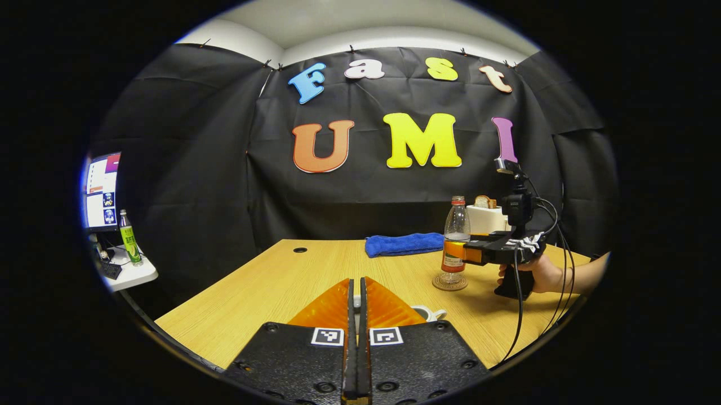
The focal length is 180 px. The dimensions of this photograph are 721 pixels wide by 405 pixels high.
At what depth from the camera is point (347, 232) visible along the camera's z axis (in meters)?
0.775

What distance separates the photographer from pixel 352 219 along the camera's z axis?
2.500ft

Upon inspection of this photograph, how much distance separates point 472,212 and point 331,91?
92.3cm

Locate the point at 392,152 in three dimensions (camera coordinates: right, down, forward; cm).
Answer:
(14.6, -26.3, 71.9)

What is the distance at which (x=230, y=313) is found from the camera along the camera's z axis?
0.225 meters

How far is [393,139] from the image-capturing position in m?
0.713

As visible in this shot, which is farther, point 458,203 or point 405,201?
point 405,201

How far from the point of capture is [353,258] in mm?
565

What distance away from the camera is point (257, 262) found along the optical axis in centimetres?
50.1

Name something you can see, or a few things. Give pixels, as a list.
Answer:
- teapot (428, 313)

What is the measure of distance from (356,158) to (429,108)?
0.451 m

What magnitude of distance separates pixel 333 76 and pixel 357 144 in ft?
1.705

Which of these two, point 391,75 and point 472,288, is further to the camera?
point 391,75

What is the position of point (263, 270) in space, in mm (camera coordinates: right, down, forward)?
(-281, 212, 452)

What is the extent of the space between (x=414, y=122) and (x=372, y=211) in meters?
0.494

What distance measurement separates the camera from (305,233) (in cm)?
80.8

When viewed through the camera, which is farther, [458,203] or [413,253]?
[413,253]

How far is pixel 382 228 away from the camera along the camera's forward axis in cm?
75.4
